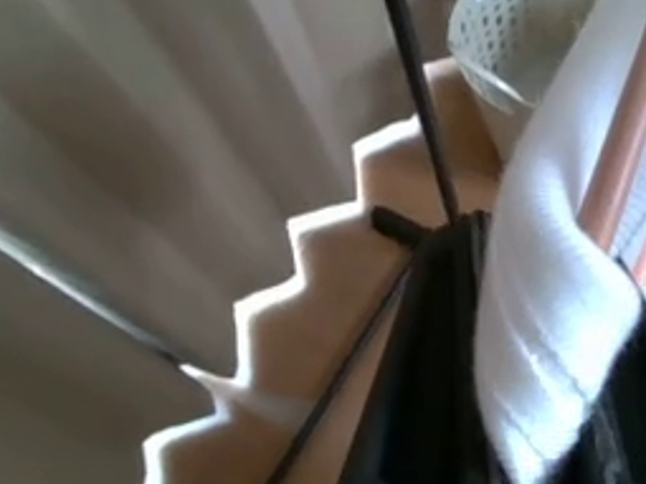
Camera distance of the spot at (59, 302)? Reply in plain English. Close to 1.02 m.
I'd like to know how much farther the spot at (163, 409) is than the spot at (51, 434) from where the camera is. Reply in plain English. 0.21 m farther.
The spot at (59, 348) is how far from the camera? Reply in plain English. 1.07 m, roughly.
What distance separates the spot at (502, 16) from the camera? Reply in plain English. I'd say 1.42 m.
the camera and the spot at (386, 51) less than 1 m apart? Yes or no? No
